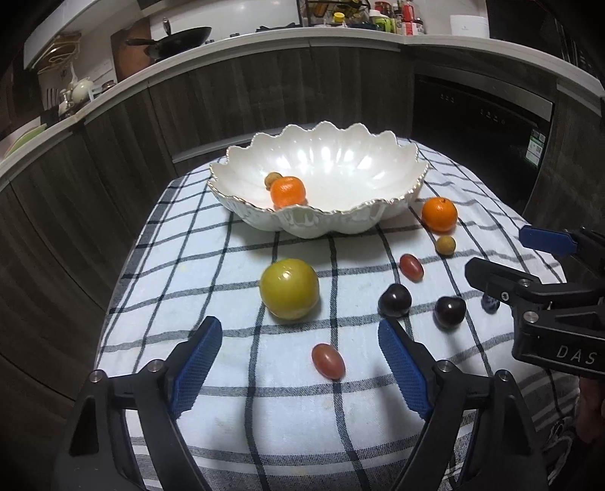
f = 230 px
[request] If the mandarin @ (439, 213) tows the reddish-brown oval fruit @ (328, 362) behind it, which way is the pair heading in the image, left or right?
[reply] right
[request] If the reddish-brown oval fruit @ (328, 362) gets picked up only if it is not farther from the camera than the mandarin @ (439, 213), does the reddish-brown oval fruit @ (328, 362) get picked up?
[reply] yes
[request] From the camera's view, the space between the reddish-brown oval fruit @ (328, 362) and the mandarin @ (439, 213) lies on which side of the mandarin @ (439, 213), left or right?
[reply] left
